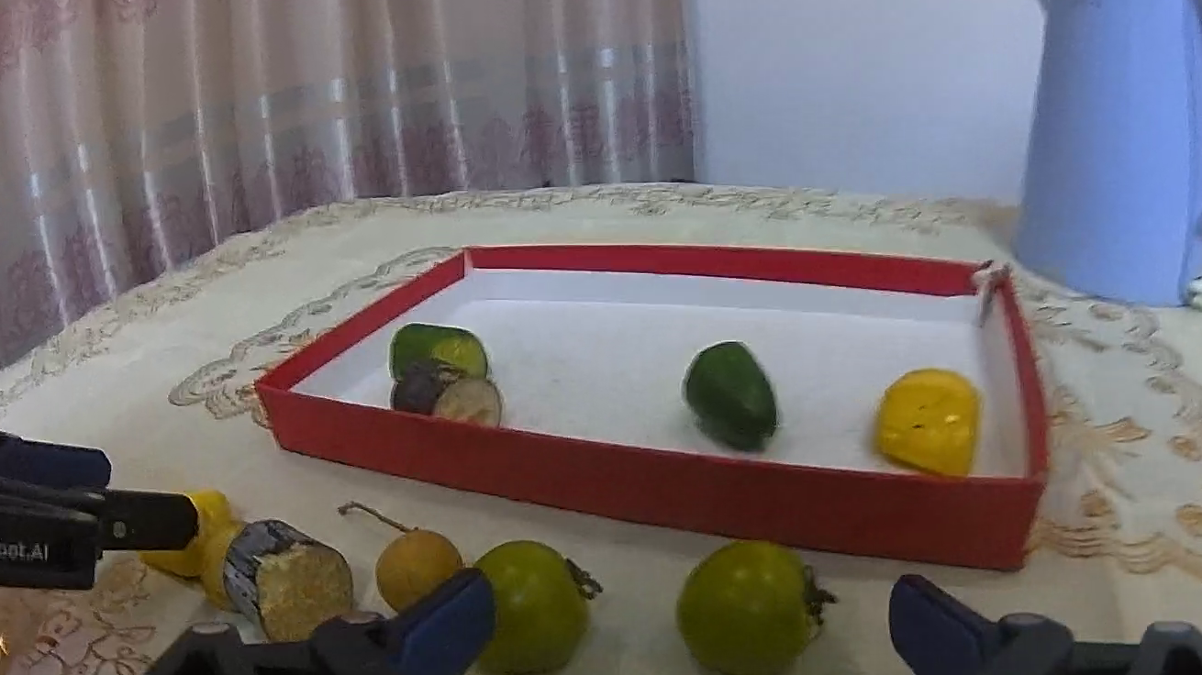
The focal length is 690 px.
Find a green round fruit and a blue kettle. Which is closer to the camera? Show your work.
Green round fruit: pixel (746, 611), depth ≈ 15.7 cm
Blue kettle: pixel (1128, 144), depth ≈ 34.9 cm
Compare the depths: 15.7 < 34.9
Closer to the camera: green round fruit
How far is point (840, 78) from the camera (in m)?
1.149
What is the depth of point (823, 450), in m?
0.254
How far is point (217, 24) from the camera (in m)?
0.711
